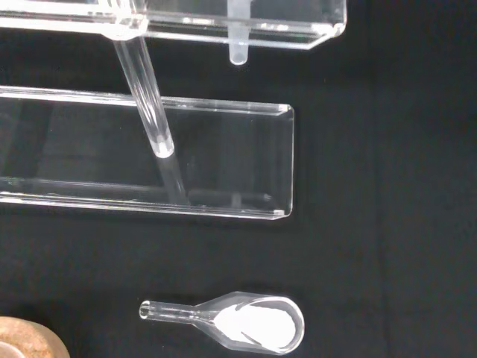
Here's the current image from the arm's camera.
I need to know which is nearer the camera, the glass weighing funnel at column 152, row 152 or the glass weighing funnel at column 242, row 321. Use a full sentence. Between the glass weighing funnel at column 242, row 321 and the glass weighing funnel at column 152, row 152, the nearer to the camera turns out to be the glass weighing funnel at column 242, row 321.
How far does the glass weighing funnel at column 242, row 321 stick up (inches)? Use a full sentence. As it sits, the glass weighing funnel at column 242, row 321 is 0.6 inches tall.
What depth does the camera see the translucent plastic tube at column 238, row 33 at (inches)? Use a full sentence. Along the camera's viewing axis, the translucent plastic tube at column 238, row 33 is 6.9 inches out.
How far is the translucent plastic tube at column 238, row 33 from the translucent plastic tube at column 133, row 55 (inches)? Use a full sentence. As the crow flies, the translucent plastic tube at column 238, row 33 to the translucent plastic tube at column 133, row 55 is 3.4 inches.
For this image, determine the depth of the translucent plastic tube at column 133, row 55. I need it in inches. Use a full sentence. The z-distance from the camera to the translucent plastic tube at column 133, row 55 is 9.5 inches.
